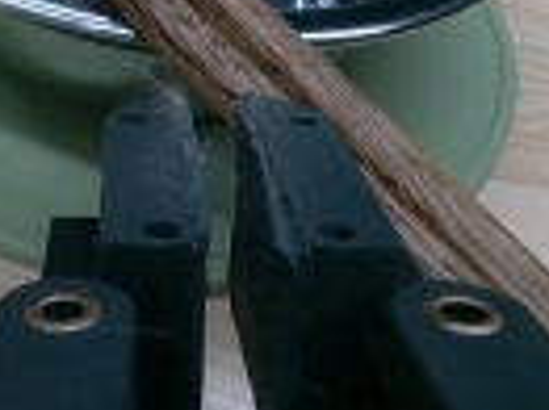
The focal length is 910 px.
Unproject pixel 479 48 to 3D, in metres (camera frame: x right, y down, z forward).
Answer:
(0.046, -0.036, 0.214)

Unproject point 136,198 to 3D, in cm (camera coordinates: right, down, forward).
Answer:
(-1.3, -0.1, 8.1)

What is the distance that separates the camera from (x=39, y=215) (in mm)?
157

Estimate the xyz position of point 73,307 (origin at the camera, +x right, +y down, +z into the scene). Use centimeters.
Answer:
(-1.6, 0.8, 7.2)

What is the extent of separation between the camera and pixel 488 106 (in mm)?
201

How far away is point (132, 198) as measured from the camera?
0.266 feet

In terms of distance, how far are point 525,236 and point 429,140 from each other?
2.6cm

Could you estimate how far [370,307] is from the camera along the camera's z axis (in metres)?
0.08

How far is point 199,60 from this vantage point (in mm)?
108

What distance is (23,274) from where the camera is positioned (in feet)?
0.51

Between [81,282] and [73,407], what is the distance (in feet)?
0.05

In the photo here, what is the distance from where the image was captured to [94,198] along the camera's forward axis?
16.2cm

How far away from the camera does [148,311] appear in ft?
0.25

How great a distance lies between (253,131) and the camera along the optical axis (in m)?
0.10
